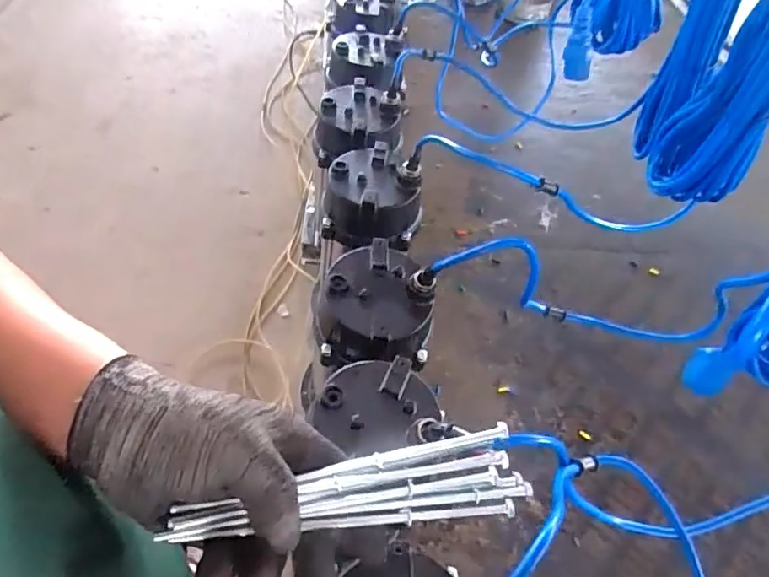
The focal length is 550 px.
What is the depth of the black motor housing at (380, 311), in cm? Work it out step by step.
Edge pixels: (376, 239), (376, 360)
Actual size ≈ 12.2 cm
Size in the image = 360 - 239 = 121 px
Depth = focal length · actual size / size in the image = 550 · 12.2 / 121 = 55.5 cm
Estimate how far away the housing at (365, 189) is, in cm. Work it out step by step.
Edge pixels: (376, 143), (375, 238)
Actual size ≈ 11.6 cm
Size in the image = √((376 - 375)² + (238 - 143)²) = 95 px
Depth = focal length · actual size / size in the image = 550 · 11.6 / 95 = 67.2 cm
